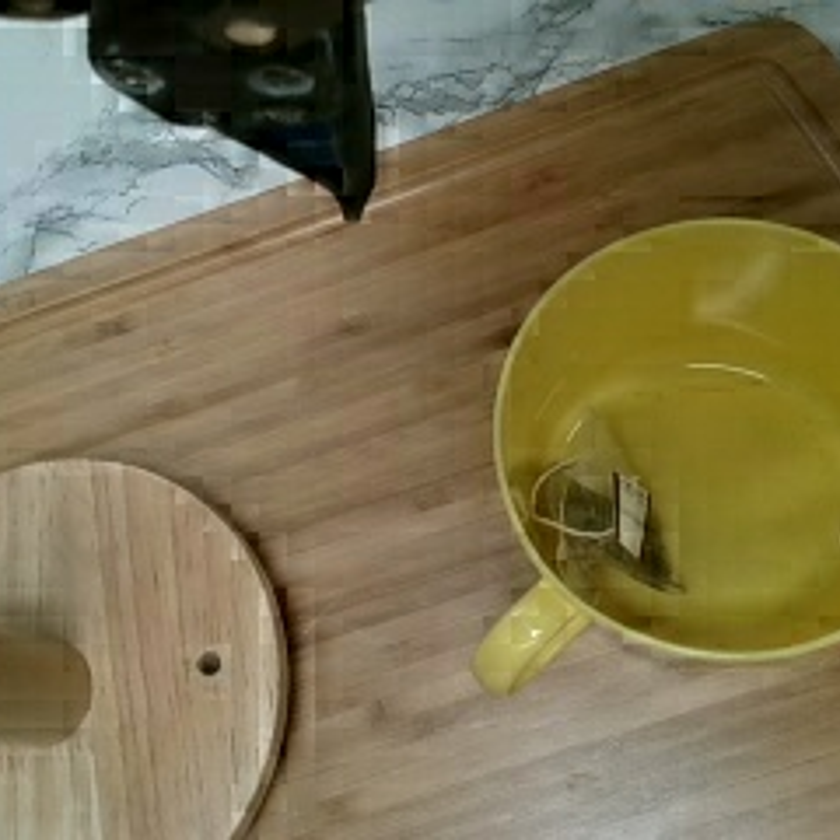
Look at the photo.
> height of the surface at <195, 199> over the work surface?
0.0 centimeters
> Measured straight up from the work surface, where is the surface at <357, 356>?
1.7 centimeters
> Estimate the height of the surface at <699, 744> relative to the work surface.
1.7 centimeters
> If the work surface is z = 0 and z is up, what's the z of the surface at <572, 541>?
5.1 centimeters
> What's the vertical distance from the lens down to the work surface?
34.7 centimeters
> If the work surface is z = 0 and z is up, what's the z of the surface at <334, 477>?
1.7 centimeters
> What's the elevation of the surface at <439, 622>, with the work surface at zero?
1.7 centimeters
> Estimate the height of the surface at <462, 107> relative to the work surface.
0.0 centimeters
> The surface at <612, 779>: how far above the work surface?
1.7 centimeters
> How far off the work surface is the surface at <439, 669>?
1.7 centimeters
